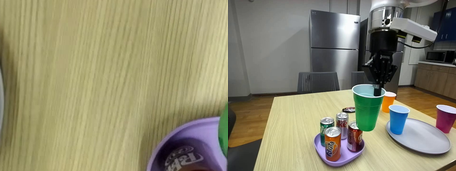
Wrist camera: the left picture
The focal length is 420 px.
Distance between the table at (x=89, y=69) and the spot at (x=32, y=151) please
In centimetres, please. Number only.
10.0
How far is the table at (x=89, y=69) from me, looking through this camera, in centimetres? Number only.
41.8
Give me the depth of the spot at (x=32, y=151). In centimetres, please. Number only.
43.2
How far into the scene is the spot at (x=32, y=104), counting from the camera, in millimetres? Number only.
425
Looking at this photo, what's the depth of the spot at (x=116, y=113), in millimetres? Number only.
423
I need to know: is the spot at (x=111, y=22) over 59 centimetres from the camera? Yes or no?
No.
